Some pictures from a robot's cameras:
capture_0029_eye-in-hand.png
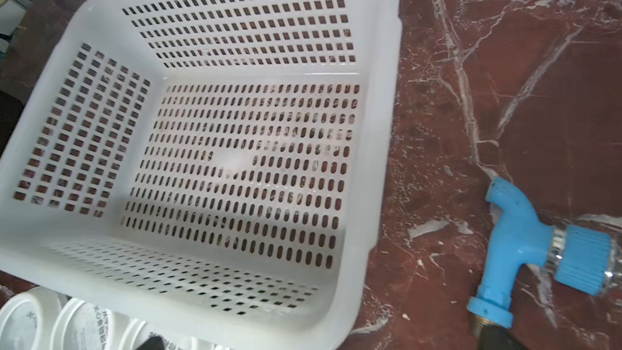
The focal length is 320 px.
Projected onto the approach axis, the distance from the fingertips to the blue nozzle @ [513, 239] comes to 11.6 centimeters.
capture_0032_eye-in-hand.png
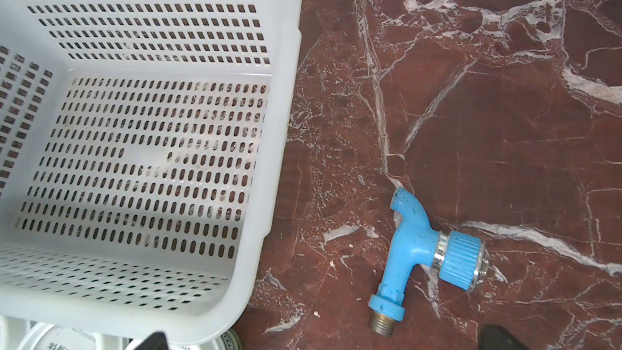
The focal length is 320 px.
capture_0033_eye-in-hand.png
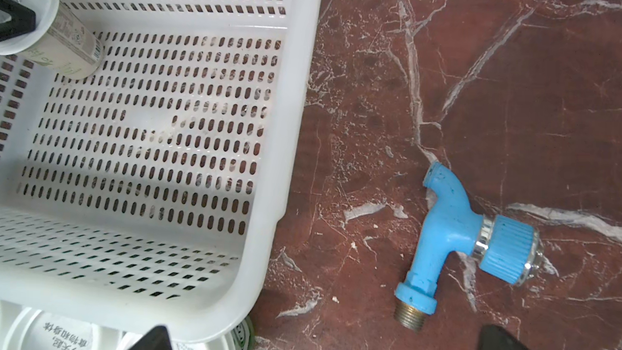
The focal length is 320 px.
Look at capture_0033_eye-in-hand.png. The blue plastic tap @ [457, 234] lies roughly 15.3 centimeters from the fingertips.
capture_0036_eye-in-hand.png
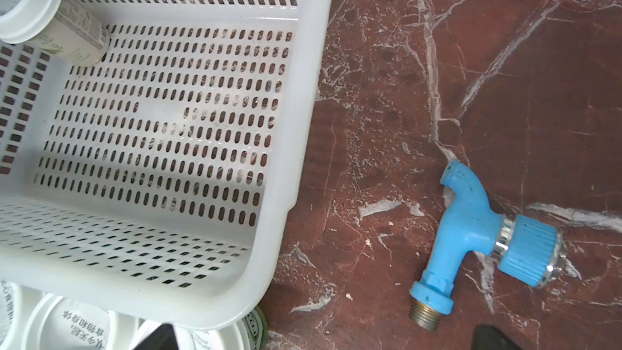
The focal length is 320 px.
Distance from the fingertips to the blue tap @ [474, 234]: 15.5 centimeters.
